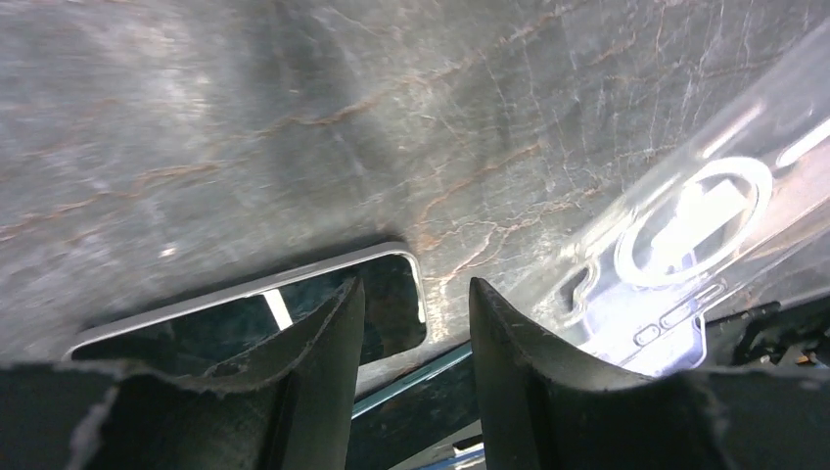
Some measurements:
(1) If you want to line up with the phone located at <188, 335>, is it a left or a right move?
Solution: left
